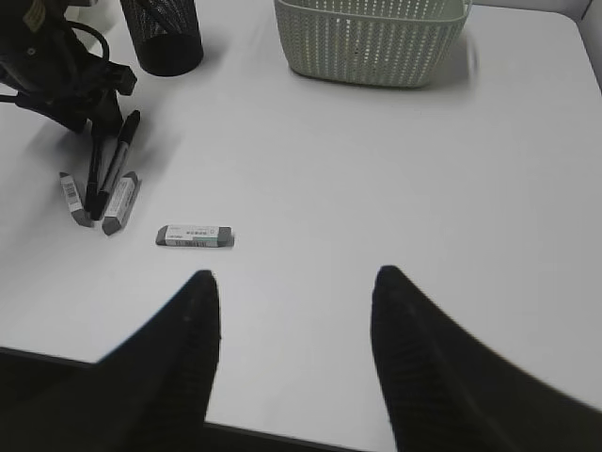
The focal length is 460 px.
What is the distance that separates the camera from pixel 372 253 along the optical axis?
0.378 metres

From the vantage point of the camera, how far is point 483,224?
395mm

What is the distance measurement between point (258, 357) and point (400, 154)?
232mm

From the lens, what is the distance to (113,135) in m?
0.452

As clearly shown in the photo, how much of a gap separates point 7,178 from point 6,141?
5.1 cm

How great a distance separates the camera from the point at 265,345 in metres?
0.332

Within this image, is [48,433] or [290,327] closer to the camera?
[48,433]

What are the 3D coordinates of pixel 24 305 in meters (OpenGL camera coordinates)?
(-0.210, -0.073, -0.352)

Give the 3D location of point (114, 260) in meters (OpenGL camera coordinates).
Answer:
(-0.152, -0.041, -0.375)

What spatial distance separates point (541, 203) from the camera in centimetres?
40.7

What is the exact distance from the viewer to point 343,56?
0.476 metres

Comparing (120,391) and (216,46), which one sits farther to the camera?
(216,46)

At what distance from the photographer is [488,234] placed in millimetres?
388

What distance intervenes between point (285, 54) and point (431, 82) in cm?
16.3

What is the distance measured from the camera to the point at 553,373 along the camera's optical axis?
1.049ft

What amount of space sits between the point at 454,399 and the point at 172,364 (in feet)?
0.150

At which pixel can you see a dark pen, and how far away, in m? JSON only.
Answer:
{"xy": [118, 160], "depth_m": 0.430}

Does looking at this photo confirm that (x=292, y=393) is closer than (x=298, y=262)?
Yes
